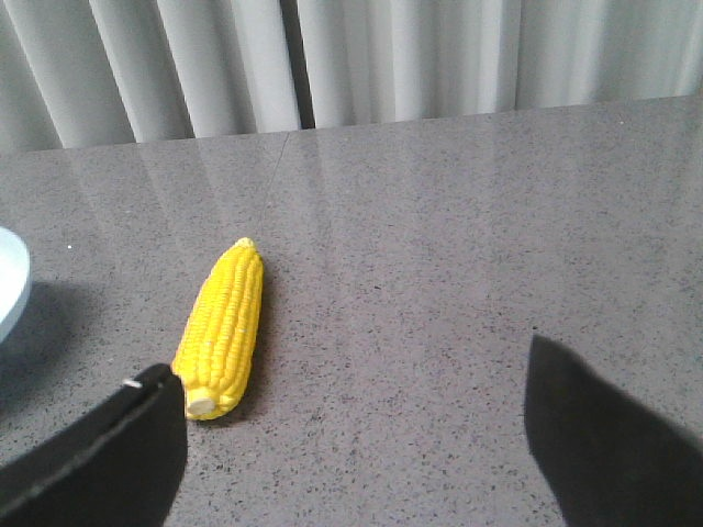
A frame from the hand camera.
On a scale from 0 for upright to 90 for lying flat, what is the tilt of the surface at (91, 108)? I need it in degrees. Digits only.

1

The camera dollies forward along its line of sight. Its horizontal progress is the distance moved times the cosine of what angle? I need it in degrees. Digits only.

36

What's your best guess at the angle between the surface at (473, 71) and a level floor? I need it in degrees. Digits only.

86

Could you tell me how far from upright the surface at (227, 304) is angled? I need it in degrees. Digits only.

74

